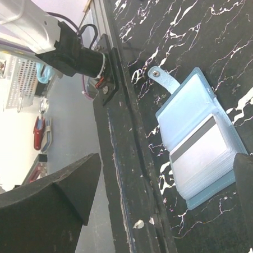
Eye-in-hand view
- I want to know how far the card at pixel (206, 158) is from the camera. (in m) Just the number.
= 0.265
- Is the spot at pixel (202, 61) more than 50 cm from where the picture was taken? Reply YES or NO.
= NO.
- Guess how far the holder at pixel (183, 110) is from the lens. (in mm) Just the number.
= 319
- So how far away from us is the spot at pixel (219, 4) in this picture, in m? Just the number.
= 0.312
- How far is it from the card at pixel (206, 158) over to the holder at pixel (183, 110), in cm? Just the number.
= 8.0
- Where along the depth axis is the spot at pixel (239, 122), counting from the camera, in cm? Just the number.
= 25.5
